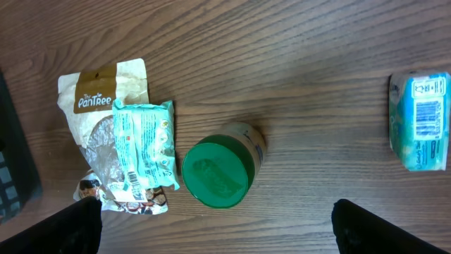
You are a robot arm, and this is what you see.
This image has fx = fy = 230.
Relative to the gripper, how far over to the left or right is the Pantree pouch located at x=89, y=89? left by 19.0cm
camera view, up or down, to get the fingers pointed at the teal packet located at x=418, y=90 up
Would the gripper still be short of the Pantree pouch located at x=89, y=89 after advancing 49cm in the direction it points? no
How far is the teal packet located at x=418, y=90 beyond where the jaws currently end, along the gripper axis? approx. 8.8cm
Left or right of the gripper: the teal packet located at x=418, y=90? right
